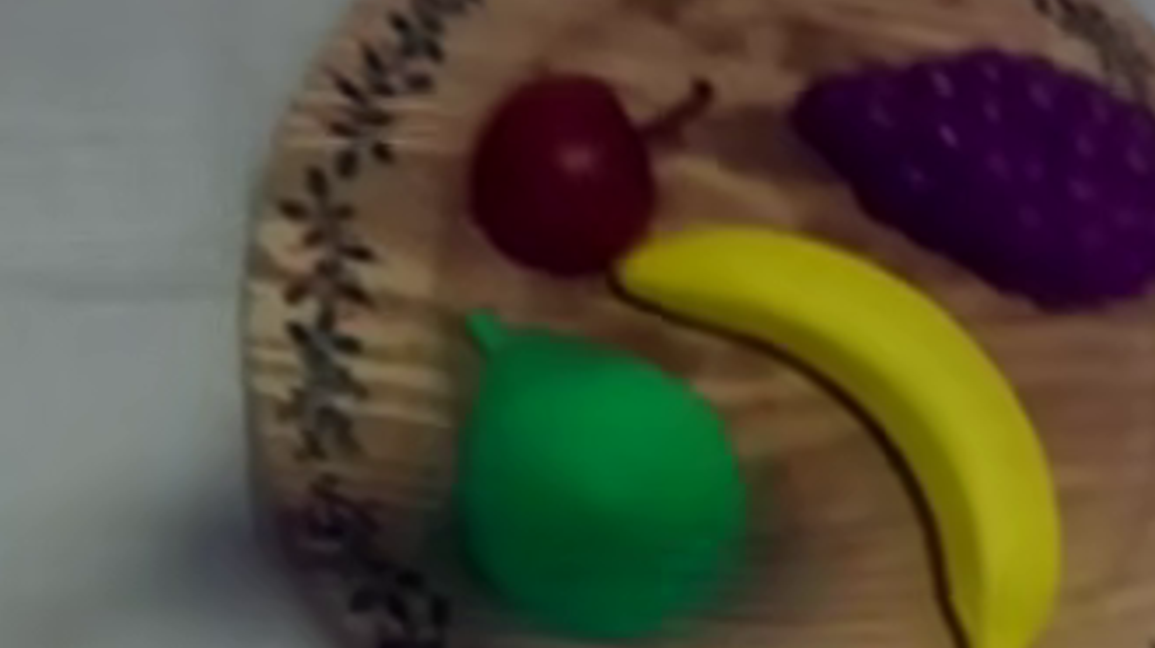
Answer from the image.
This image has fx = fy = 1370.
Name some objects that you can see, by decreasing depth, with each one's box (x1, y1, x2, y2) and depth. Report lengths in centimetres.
1. red toy cherry: [469, 74, 710, 277], 31.3 cm
2. green toy pear: [458, 312, 749, 641], 28.7 cm

